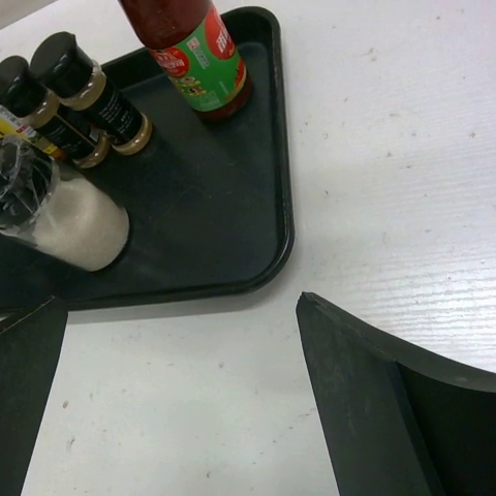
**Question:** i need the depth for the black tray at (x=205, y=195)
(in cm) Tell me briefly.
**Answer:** The range from the camera to the black tray at (x=205, y=195) is 30.9 cm.

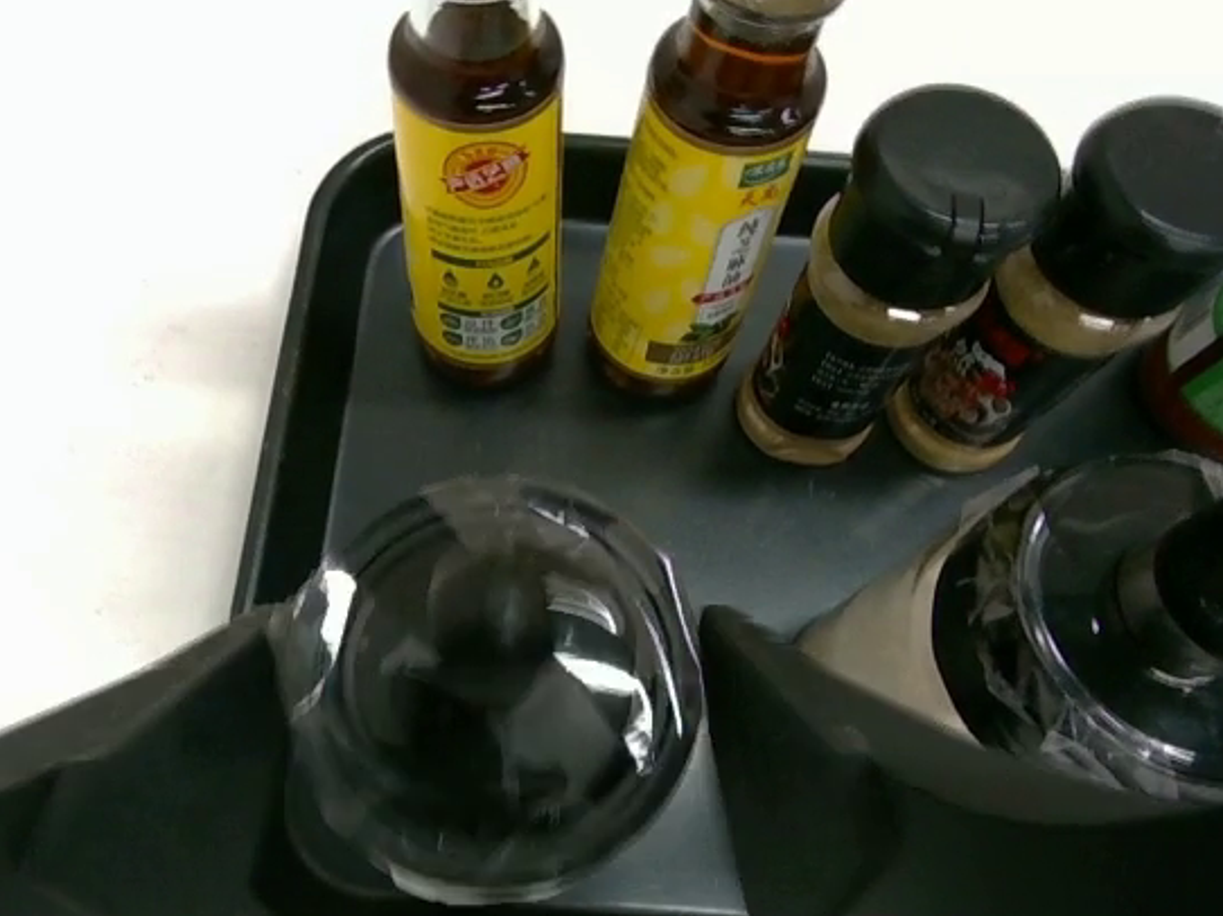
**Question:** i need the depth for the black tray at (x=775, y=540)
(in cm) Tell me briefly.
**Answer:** The range from the camera to the black tray at (x=775, y=540) is 25.5 cm.

